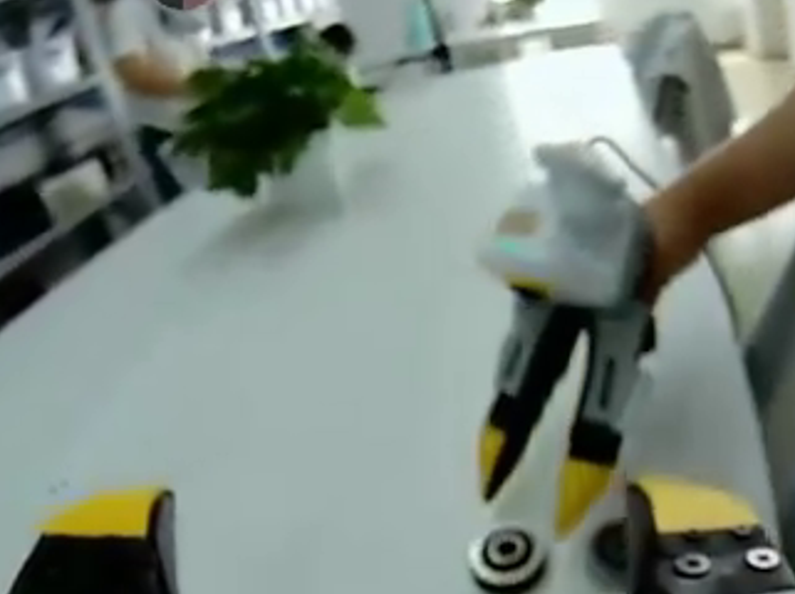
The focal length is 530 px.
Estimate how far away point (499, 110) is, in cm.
121.4
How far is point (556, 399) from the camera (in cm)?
36.8
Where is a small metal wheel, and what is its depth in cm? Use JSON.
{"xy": [506, 555], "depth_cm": 24.6}
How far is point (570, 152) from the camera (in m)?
0.23
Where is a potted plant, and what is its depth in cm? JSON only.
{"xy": [258, 122], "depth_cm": 81.3}
